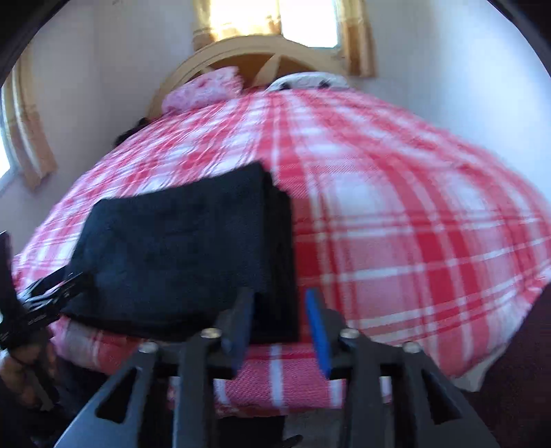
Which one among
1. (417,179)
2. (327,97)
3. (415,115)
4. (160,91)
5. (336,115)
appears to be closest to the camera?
(417,179)

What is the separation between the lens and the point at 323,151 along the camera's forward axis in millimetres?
302

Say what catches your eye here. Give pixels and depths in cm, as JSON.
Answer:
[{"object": "pants", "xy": [186, 248], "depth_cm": 15.8}]

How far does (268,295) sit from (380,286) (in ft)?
0.29

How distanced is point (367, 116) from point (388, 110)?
234 mm

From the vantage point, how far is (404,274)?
5.95 inches

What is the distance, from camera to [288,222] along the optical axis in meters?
0.17

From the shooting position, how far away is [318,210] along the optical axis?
0.20m

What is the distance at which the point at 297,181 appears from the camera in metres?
0.23

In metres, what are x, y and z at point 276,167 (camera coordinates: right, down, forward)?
(-0.001, -0.092, 0.271)

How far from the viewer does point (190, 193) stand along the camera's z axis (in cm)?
18.2

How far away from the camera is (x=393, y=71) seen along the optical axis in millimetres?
1302

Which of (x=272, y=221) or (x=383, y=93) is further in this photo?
(x=383, y=93)

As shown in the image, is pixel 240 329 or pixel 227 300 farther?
pixel 227 300

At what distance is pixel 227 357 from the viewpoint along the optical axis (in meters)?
0.07

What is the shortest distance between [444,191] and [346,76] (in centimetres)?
180.8

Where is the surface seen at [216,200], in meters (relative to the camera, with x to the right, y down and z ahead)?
(-0.052, -0.030, 0.172)

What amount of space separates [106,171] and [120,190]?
287 millimetres
